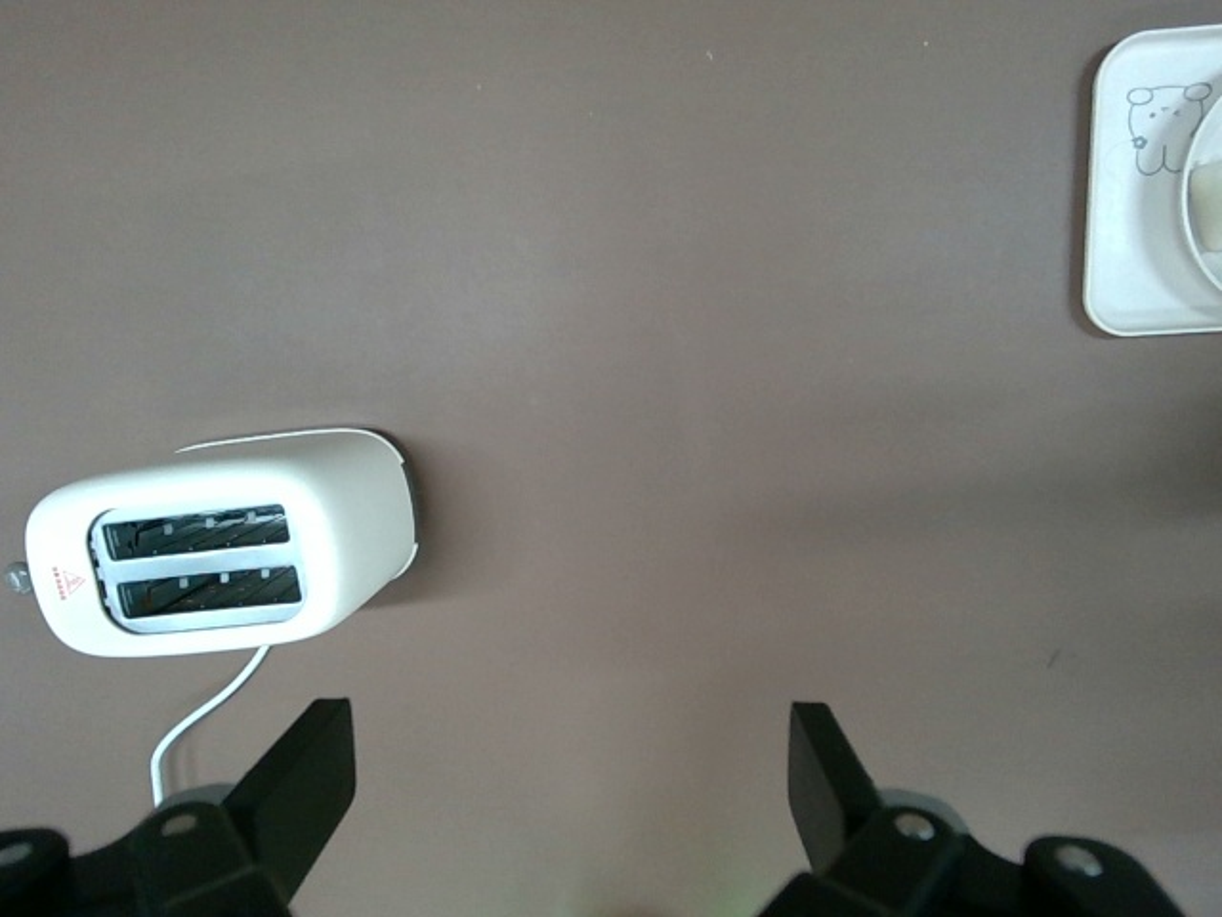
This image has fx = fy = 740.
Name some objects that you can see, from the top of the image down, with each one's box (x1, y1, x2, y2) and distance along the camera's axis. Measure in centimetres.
- white tray: [1085, 25, 1222, 336], 56.2 cm
- white toaster: [27, 428, 418, 657], 50.0 cm

